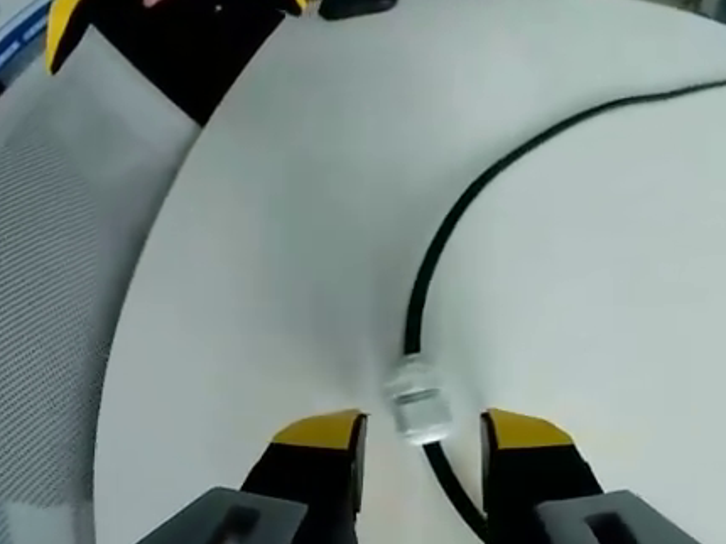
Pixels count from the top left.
<question>The gland at (414, 401) and the point at (338, 171): which of them is farther from the lens? Tell me briefly.</question>
<answer>I'd go with the point at (338, 171).</answer>
<question>Can you tell how much farther the camera is from the point at (117, 222) than from the point at (377, 157)? In m, please. Tell me briefly.</question>
<answer>I'd say 0.031 m.</answer>
<question>What's the camera's distance to the point at (688, 53)? In m, please. Tell me briefly.</question>
<answer>Depth: 0.215 m.</answer>
<question>The point at (660, 485) or the point at (235, 183): which one is farther away from the camera? Tell me briefly.</question>
<answer>That would be the point at (235, 183).</answer>
